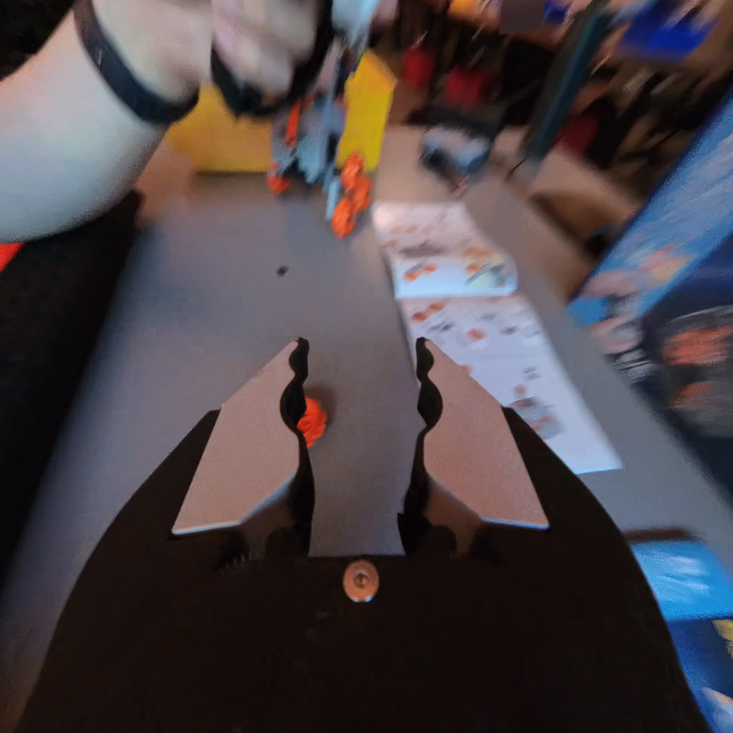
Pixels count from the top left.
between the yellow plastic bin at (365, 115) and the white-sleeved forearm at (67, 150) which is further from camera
the yellow plastic bin
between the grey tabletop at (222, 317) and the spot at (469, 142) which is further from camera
the spot at (469, 142)
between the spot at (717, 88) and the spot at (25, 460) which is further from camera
the spot at (717, 88)
